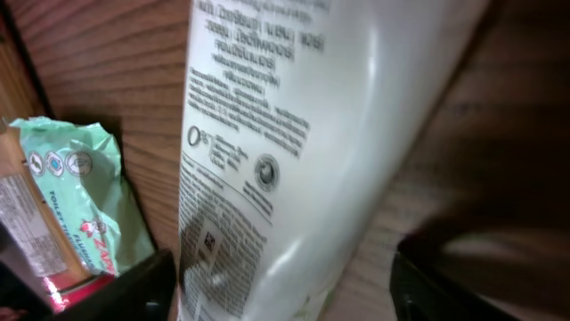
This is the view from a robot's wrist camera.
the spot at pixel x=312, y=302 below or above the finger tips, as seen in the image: below
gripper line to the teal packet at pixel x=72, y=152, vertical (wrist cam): 0.011 metres up
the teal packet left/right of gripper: left
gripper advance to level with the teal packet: 0.067 metres
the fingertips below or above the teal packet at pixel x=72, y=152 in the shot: below
